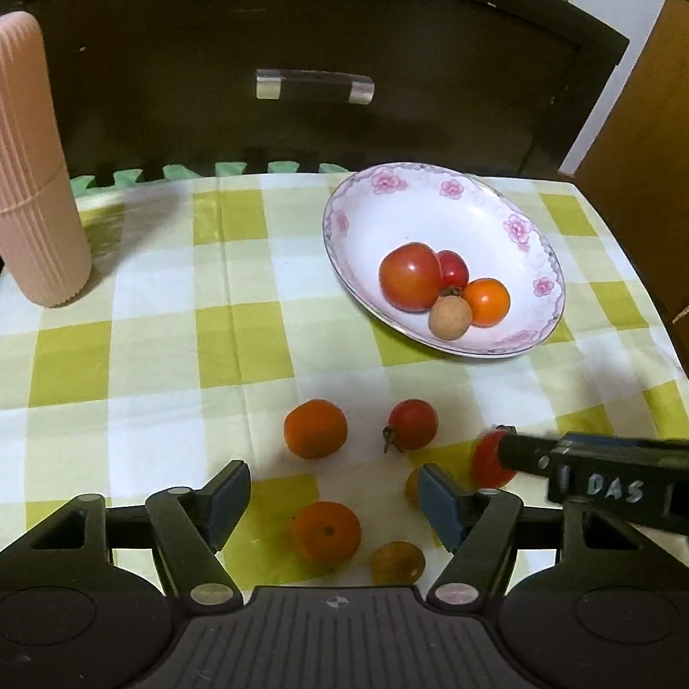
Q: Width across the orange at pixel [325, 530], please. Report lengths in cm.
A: about 3.4 centimeters
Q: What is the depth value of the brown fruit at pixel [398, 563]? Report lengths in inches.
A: about 7.2 inches
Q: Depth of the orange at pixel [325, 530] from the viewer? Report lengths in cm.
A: about 18.3 centimeters
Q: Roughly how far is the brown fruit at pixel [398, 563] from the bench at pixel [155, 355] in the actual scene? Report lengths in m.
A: about 0.179 meters
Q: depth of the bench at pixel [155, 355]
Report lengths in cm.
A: about 23.2 centimeters
